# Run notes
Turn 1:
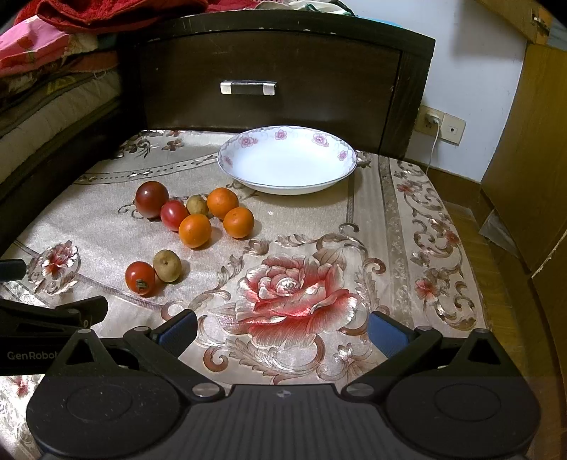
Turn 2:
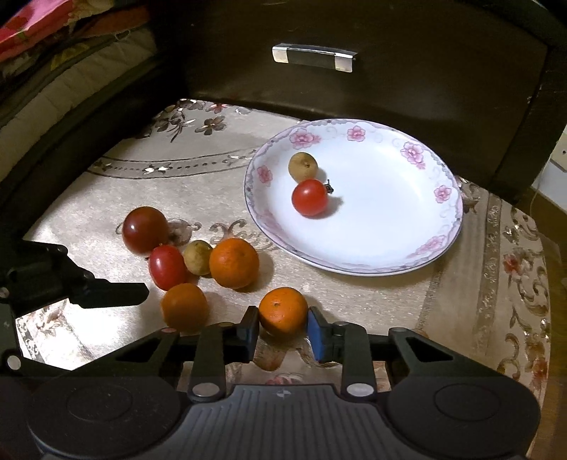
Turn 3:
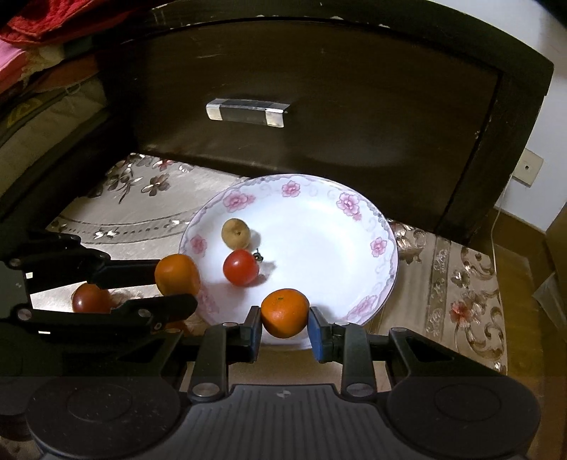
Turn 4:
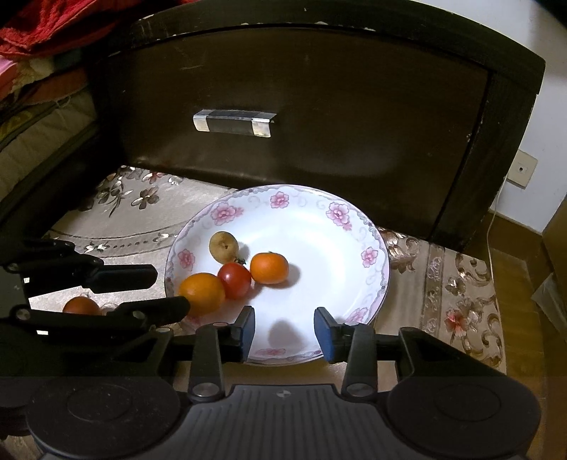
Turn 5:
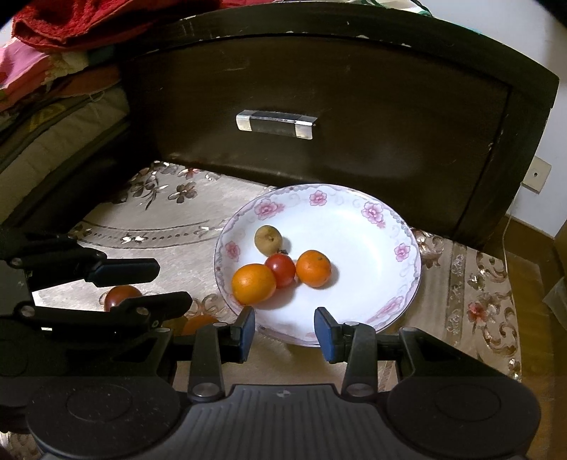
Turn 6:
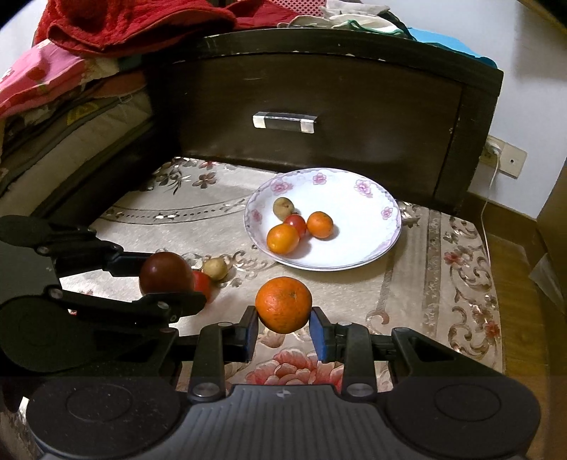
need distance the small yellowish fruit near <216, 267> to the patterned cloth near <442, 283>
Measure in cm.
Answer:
Best guess: 24.3 cm.
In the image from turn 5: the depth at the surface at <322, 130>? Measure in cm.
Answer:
Close to 25.3 cm.
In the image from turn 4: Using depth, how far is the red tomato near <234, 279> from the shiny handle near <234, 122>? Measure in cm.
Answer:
Estimated: 15.1 cm.
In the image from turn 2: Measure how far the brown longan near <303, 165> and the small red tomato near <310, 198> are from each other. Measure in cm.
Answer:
3.8 cm
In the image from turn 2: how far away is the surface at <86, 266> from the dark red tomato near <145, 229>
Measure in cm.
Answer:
approx 9.4 cm
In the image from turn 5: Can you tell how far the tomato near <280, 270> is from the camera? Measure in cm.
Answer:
I'd estimate 21.4 cm.
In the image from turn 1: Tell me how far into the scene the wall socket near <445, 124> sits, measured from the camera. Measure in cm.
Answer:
Approximately 64.4 cm.
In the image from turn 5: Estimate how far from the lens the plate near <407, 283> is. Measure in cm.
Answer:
19.6 cm from the camera.
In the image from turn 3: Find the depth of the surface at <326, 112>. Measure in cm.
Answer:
Depth: 22.0 cm.
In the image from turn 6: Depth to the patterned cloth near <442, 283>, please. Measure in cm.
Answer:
Maybe 24.9 cm.
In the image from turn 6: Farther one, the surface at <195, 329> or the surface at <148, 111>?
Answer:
The surface at <148, 111> is the more distant one.
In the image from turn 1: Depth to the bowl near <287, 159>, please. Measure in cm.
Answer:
36.2 cm, roughly.
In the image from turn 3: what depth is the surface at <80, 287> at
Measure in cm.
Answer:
The surface at <80, 287> sits about 17.2 cm away.
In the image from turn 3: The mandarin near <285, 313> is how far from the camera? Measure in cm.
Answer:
Maybe 13.5 cm.
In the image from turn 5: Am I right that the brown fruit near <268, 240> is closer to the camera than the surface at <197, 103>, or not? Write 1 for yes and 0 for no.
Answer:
1
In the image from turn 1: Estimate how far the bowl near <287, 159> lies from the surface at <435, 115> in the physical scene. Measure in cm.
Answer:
The distance is about 60.4 cm.
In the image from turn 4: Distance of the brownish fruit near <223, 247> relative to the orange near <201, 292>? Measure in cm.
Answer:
Approximately 5.7 cm.
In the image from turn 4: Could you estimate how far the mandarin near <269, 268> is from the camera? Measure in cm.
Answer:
The camera is 20.0 cm from the mandarin near <269, 268>.
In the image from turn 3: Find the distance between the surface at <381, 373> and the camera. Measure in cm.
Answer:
Depth: 15.7 cm.
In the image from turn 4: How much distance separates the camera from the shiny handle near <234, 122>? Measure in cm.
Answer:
Roughly 23.0 cm from the viewpoint.
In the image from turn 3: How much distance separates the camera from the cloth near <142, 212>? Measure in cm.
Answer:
Around 28.3 cm.
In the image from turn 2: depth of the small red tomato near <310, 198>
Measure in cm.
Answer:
It's 19.6 cm away.
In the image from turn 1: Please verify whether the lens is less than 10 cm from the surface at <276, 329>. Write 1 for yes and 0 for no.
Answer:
0
